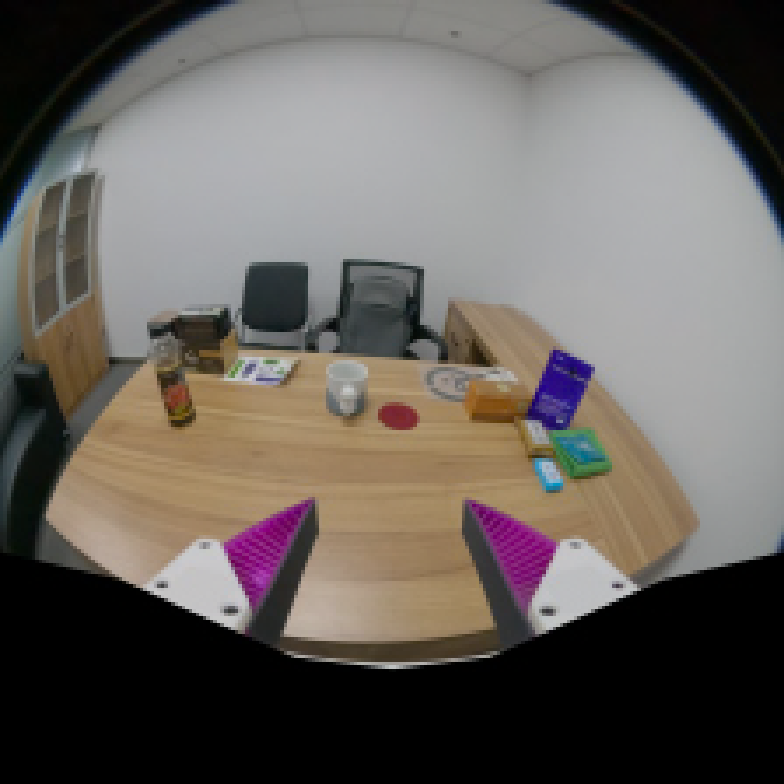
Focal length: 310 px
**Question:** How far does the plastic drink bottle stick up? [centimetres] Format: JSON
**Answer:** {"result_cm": 19.7}

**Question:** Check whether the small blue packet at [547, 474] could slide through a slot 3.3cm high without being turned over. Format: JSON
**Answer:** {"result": true}

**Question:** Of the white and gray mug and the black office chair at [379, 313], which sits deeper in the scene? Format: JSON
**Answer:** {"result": "black office chair"}

